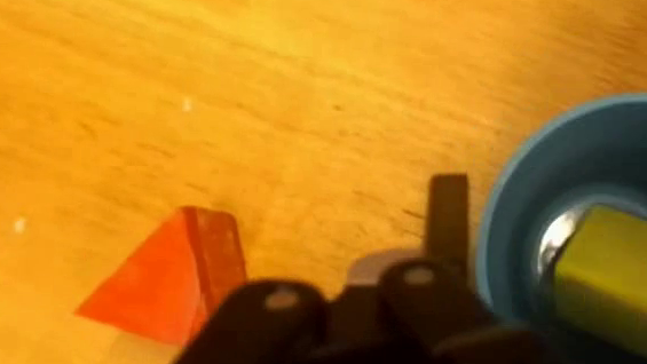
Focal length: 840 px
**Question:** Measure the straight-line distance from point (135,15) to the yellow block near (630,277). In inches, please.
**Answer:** They're about 8.5in apart.

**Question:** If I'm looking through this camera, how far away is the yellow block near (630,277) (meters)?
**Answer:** About 0.207m from the camera.

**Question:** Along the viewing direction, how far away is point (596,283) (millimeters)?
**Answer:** 209mm from the camera.

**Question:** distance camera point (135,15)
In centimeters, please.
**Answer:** The camera is 33.7cm from point (135,15).

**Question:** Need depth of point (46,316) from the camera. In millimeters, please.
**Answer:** About 330mm.

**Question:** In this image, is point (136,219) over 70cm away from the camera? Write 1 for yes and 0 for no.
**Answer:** 0

